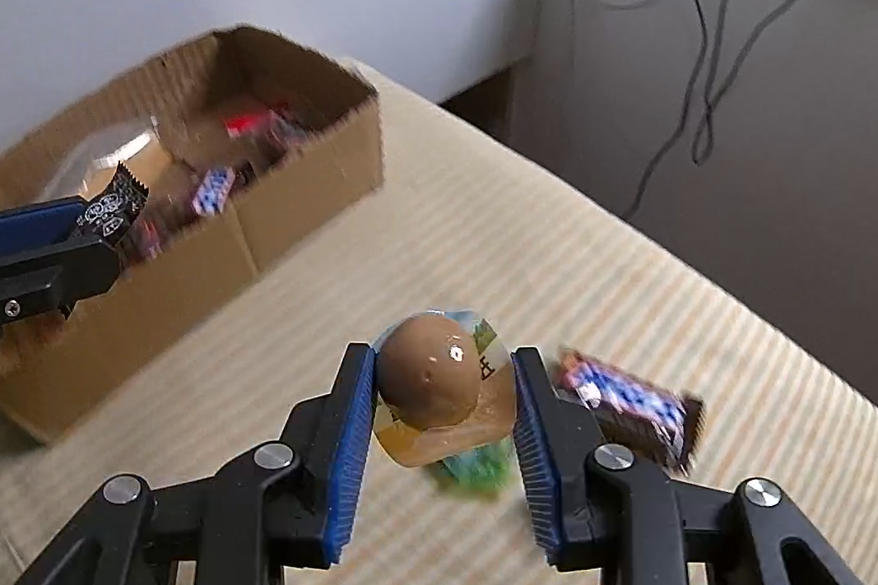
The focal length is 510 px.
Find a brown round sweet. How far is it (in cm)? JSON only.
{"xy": [425, 357], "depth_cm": 11.0}
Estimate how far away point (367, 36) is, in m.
0.45
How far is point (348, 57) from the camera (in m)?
0.45
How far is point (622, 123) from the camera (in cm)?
60.5
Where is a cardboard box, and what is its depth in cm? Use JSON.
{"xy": [51, 368], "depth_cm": 16.3}
